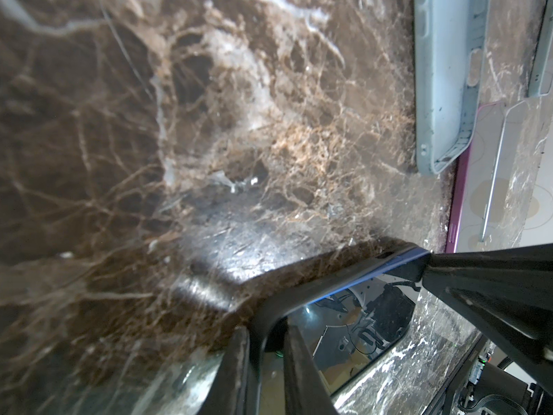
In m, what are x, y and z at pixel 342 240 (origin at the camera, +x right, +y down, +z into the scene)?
(0.036, 0.017, 0.129)

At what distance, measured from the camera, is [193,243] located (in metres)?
0.078

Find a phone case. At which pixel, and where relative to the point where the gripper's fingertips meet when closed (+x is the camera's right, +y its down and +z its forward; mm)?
(314, 287), offset (23, -16, 16)

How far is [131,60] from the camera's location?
0.058m

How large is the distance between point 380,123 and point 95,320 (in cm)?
14.7

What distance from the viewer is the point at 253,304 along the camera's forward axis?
0.099 meters

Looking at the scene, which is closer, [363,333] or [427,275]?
[363,333]

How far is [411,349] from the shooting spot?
231 millimetres

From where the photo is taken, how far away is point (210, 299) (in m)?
0.086

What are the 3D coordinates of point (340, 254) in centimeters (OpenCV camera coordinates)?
(3.5, 2.4, 13.1)

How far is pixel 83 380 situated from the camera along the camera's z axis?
65 millimetres

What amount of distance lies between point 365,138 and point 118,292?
0.406ft

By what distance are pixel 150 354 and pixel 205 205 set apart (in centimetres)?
5.0

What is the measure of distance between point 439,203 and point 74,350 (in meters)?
0.244

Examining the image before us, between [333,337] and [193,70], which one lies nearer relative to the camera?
[193,70]

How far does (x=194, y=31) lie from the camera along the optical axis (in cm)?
6.6

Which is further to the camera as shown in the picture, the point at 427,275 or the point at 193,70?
the point at 427,275

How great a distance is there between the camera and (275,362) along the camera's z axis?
9.8 cm
